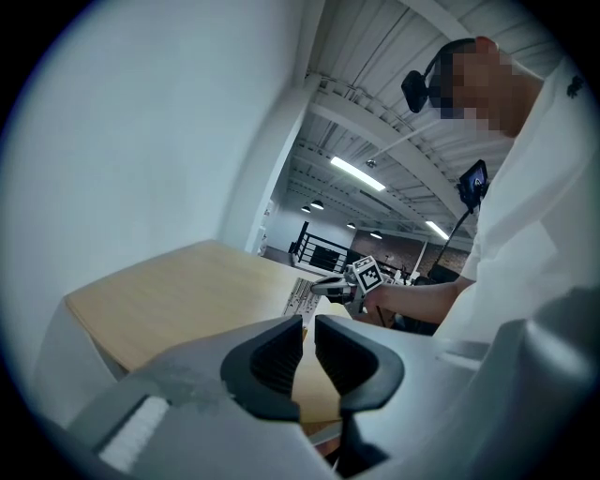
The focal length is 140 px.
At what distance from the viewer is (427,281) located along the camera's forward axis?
1.10m

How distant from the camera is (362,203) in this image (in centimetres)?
458.2

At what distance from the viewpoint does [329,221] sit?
185.35 inches

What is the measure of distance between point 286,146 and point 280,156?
18.7cm

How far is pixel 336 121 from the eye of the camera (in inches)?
65.49

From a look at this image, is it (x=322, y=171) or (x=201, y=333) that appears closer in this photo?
(x=201, y=333)

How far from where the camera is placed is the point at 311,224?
4.70 meters

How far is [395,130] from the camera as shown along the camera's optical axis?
1687 millimetres

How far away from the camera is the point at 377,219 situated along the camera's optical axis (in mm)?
4519

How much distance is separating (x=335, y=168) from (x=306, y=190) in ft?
4.13

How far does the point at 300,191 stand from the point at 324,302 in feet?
14.22

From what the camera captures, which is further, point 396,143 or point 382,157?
point 382,157

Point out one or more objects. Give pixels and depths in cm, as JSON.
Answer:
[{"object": "card", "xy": [298, 299], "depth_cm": 39.9}]

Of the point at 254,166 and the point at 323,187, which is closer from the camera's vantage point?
the point at 254,166

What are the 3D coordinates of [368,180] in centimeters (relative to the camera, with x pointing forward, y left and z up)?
(262.1, -138.0, 126.9)

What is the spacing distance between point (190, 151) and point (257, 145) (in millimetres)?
949

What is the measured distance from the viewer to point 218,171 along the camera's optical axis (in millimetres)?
802

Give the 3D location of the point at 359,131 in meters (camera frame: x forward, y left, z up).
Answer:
(1.694, -0.852, 1.632)
